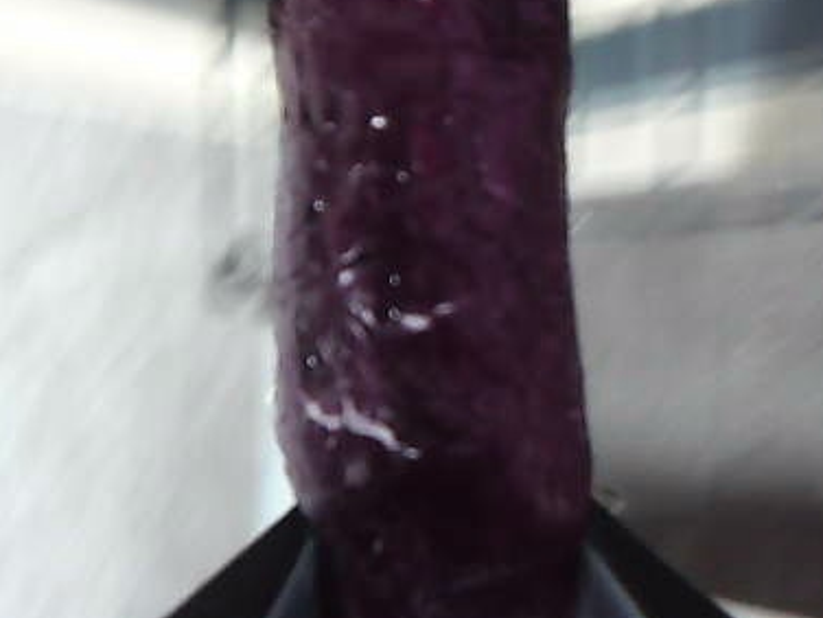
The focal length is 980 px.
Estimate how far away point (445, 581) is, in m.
0.105
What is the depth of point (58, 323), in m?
0.487
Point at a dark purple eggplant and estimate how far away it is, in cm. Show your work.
Location: (432, 421)
Edge pixels: (276, 280), (569, 274)
Apparent size = sqrt((569 - 276)^2 + (280 - 274)^2) = 293 px
True size: about 3.3 cm
Distance from the camera = focal length * true size / apparent size = 980 * 3.3 / 293 = 11.0 cm
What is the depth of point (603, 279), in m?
0.268
